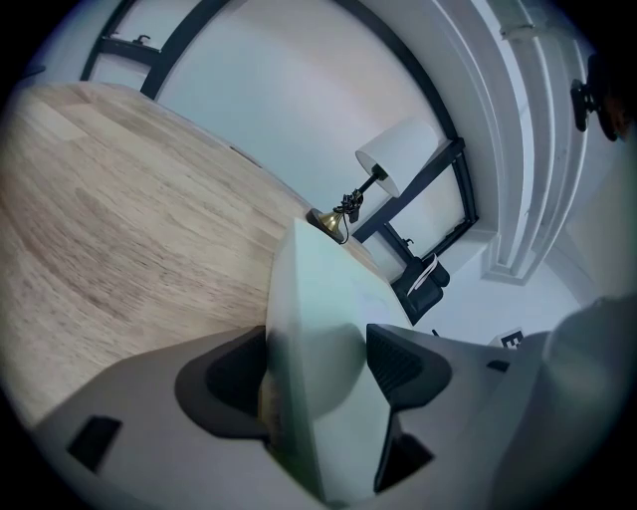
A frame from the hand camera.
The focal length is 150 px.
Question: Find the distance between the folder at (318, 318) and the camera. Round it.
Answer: 8 cm

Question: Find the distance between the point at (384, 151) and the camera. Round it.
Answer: 26 cm

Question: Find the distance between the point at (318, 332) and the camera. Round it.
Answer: 8 cm

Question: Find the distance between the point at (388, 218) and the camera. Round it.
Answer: 98 cm

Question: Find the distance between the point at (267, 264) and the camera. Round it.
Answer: 17 cm

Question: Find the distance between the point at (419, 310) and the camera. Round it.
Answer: 114 cm

